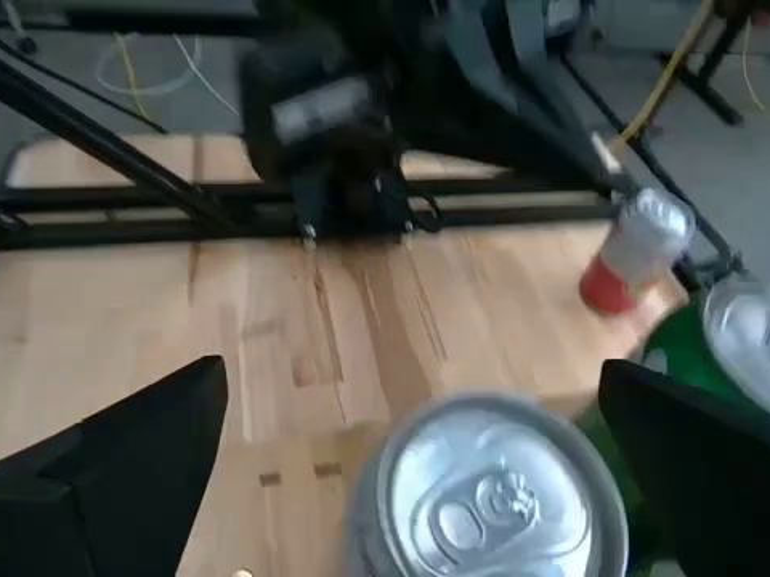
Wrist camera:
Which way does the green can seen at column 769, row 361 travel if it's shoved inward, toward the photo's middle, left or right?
Left
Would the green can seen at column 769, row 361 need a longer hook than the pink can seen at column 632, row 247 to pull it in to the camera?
No
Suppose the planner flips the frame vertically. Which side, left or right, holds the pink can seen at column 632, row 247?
Right
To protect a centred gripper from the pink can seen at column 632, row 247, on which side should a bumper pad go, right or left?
Right
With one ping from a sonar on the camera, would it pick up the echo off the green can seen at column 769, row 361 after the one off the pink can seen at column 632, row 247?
No
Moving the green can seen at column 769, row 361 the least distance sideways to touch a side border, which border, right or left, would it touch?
Right
